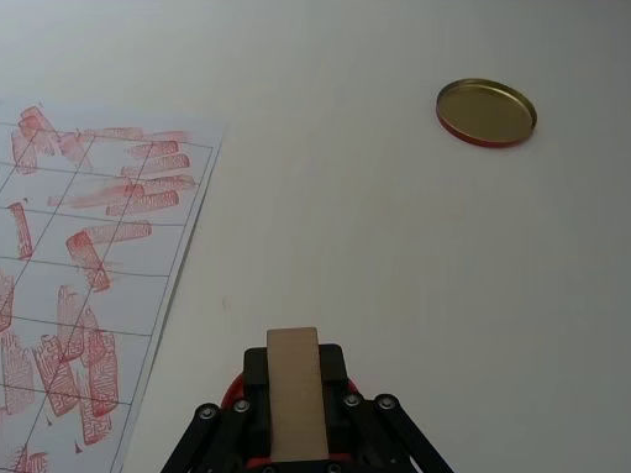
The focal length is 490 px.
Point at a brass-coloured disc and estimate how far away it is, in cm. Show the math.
Position in the image: (485, 113)
Edge pixels: (438, 101), (535, 125)
Span in pixels = sqrt((535 - 438)^2 + (125 - 101)^2) = 100 px
Actual span ≈ 6.3 cm
Depth = focal length * actual span / span in pixels = 490 * 6.3 / 100 = 30.9 cm
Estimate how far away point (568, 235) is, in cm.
26.7
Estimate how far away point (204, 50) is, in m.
0.366
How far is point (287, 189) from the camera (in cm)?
28.5
